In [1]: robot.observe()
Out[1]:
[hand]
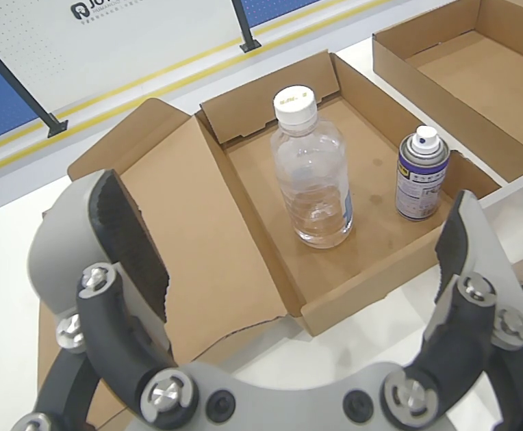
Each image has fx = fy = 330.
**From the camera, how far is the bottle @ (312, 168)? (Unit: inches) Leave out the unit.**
9.9

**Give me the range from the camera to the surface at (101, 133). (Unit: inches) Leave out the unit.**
85.1

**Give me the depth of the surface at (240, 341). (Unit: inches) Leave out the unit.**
10.3

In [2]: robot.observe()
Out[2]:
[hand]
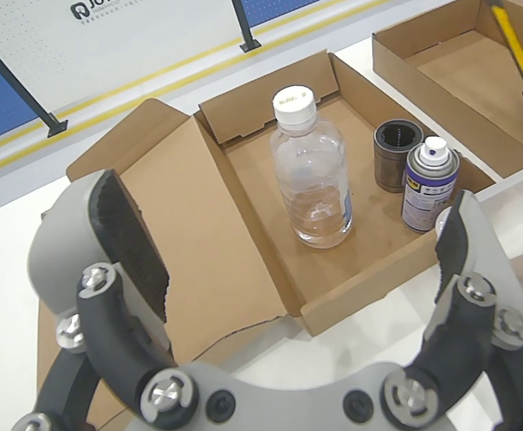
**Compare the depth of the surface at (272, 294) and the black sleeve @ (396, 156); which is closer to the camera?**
surface at (272, 294)

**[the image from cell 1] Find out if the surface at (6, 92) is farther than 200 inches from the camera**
Nope

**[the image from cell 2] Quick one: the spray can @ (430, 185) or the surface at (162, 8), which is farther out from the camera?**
surface at (162, 8)

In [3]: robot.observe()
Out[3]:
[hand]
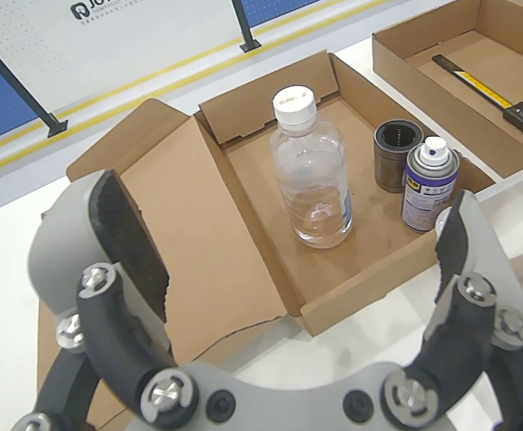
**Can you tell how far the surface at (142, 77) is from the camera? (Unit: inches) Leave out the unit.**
91.0

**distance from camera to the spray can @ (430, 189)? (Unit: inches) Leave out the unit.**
10.8

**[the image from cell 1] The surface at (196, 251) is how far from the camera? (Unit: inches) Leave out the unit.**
13.0

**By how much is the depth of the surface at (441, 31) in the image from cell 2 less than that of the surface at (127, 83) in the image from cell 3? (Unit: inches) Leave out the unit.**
72.1

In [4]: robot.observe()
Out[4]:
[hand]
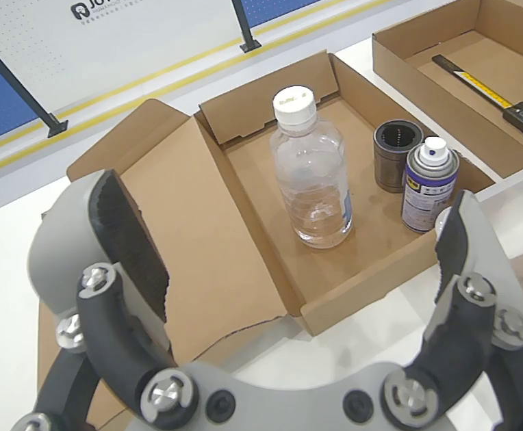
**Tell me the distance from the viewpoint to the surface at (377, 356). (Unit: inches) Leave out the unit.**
11.4

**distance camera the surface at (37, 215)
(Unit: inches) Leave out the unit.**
20.1

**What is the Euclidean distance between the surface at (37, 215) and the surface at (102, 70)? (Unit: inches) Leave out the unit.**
82.1

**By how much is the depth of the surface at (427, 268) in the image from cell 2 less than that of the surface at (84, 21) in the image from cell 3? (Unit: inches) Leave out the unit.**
63.6

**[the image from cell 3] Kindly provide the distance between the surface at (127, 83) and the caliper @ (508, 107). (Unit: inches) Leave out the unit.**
96.5

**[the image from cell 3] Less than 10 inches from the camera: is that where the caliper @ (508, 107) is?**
Nope

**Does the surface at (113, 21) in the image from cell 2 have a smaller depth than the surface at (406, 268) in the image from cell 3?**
Nope

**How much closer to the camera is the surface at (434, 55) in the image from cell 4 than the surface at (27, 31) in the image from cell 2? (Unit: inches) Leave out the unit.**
54.6

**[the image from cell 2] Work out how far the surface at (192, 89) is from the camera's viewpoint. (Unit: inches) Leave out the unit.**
84.3

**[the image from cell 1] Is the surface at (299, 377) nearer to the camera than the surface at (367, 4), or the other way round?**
surface at (299, 377)

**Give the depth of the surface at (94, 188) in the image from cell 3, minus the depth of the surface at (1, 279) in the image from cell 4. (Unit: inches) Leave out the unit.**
-13.8

